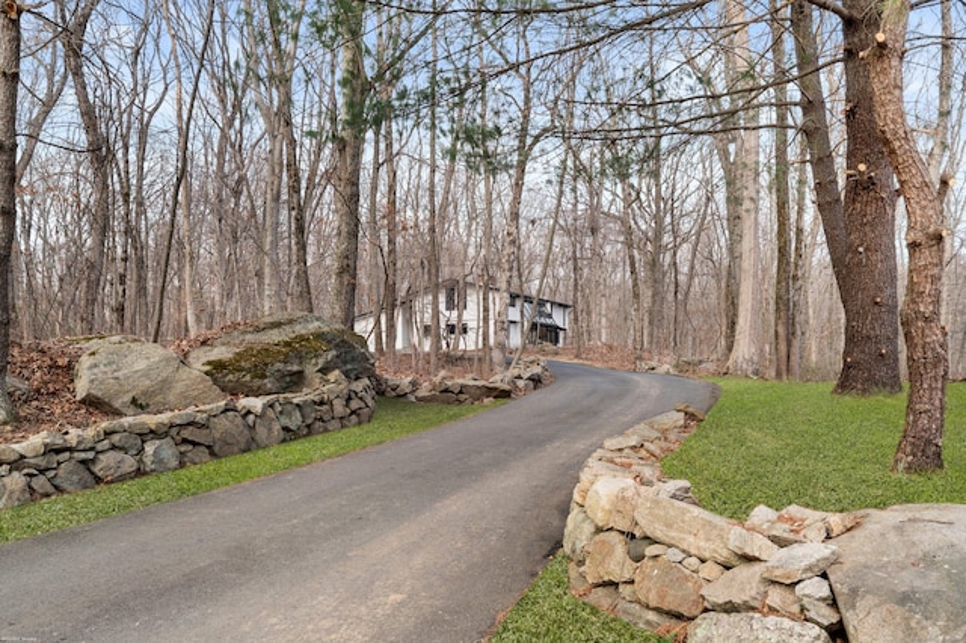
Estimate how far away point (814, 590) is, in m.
2.777
